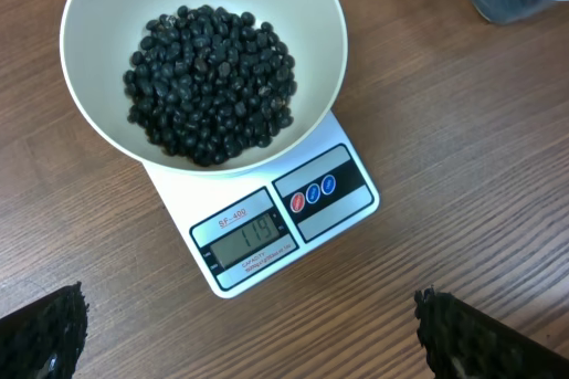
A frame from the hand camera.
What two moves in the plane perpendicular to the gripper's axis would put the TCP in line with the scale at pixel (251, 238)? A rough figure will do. left: 1 cm and down: 9 cm
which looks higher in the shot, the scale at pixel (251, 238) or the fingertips the scale at pixel (251, 238)
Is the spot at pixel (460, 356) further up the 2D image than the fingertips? no
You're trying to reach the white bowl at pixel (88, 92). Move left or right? left
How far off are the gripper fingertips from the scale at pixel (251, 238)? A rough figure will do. roughly 18 cm
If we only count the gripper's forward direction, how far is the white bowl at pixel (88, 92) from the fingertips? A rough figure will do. roughly 14 cm
